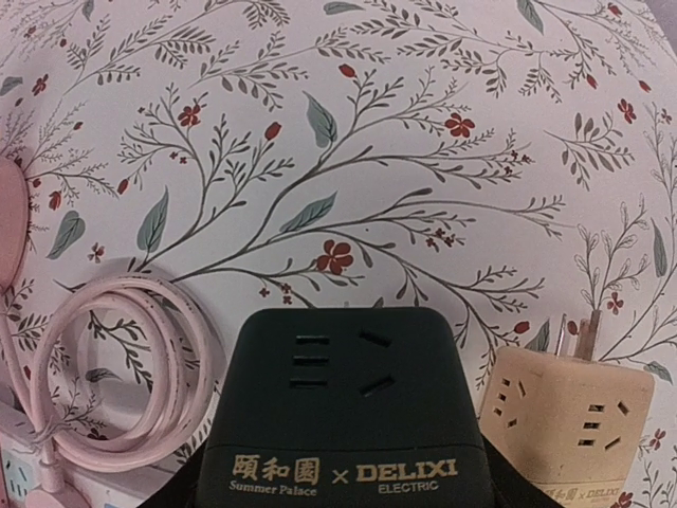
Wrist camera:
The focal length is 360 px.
Prompt: Does the robot need to move its hand up or down, as its camera sees things, to point at the black cube @ [349, 413]?
Response: up

Prompt: fingertips to the beige cube @ [561, 423] under 12 centimetres? (Y/N)
Response: Y

